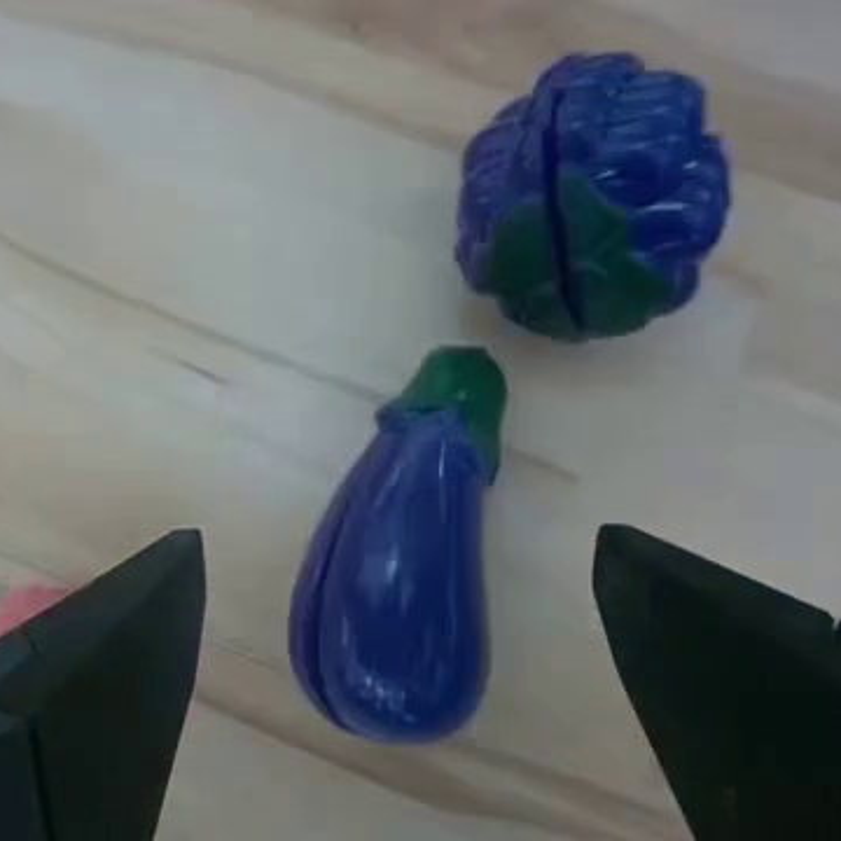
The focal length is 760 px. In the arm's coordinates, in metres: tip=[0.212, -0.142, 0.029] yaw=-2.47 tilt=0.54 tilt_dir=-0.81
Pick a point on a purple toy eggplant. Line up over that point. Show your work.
Purple toy eggplant: pixel (386, 603)
Where the gripper would land: (400, 558)
Gap right in the image ~ -0.002 m
Gap up in the image ~ -0.007 m
Image right, in the arm's axes = (cos(yaw), sin(yaw)) = (cos(-2.47), sin(-2.47)) = (-0.783, -0.622)
Image up, in the arm's axes = (-sin(yaw), cos(yaw)) = (0.622, -0.783)
Move = gap right * image right + gap up * image up = -0.002 * (-0.783, -0.622) + (-0.007) * (0.622, -0.783) = (-0.003, 0.007) m
New position = tip + move = (0.212, -0.142) + (-0.003, 0.007) = (0.209, -0.135) m
Length of the move = sqrt((-0.003)**2 + 0.007**2) = 0.008 m
Lined up to begin with (within 0.02 m)? 0.008 < 0.02, so yes
